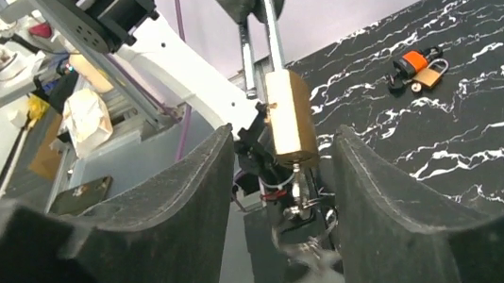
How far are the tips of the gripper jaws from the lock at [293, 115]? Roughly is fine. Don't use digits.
Three centimetres
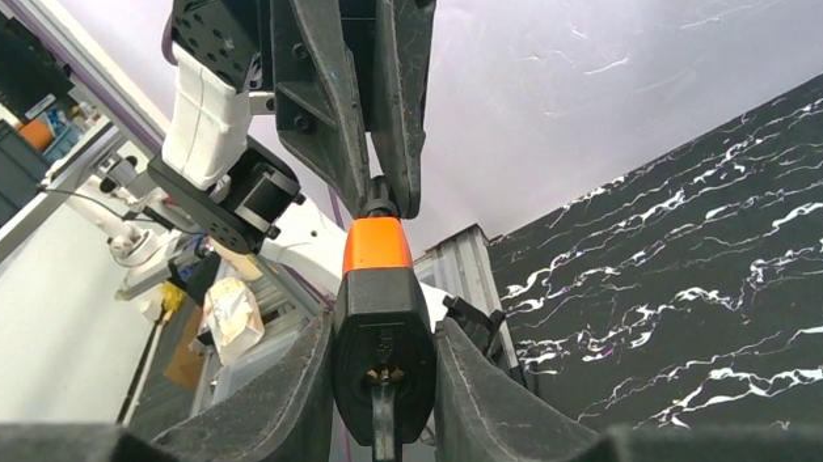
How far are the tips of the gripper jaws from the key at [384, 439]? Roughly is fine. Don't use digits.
Four centimetres
